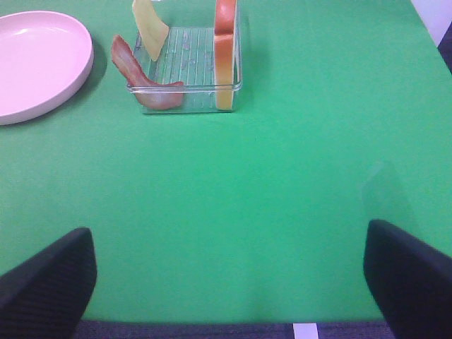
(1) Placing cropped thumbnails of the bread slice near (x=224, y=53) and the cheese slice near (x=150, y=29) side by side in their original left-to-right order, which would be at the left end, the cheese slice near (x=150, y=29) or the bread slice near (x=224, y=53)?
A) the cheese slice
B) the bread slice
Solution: A) the cheese slice
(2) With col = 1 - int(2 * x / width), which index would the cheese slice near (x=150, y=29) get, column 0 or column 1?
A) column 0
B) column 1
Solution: B) column 1
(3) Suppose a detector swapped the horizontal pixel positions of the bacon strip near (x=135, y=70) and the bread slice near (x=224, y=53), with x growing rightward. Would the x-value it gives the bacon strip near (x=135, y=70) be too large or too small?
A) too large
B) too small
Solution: A) too large
